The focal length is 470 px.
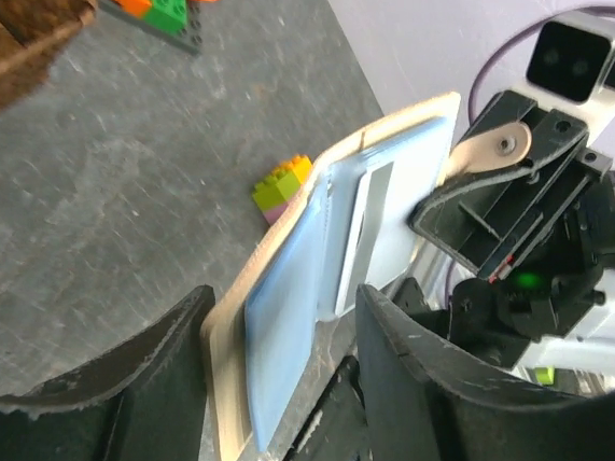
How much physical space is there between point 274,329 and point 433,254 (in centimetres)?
55.8

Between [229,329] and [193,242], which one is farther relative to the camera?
[193,242]

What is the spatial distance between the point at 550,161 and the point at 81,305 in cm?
28.5

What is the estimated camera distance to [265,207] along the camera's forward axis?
1.383ft

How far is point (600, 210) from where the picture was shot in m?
0.31

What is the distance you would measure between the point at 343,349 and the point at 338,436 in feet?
0.27

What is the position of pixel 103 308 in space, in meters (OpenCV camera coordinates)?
(-0.128, 0.049, 0.287)

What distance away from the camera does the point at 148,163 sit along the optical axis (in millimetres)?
343

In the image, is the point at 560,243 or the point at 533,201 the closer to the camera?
the point at 533,201

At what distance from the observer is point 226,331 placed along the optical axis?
124 mm

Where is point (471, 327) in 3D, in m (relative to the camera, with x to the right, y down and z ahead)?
(0.152, 0.091, 0.438)

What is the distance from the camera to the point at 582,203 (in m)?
0.32

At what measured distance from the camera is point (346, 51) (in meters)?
0.66

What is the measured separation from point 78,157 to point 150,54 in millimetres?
121

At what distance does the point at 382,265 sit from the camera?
23.2 centimetres

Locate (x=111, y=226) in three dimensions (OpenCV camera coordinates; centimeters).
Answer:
(-13.1, -0.3, 30.6)

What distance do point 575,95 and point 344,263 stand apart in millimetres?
188

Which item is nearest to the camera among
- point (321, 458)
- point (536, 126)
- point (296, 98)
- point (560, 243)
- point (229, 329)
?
point (229, 329)

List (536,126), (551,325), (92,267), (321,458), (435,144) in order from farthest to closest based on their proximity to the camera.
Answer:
(321,458), (551,325), (92,267), (536,126), (435,144)

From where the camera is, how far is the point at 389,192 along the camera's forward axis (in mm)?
193

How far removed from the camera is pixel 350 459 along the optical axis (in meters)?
0.43

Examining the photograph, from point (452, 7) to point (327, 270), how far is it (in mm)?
557

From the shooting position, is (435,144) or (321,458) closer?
(435,144)
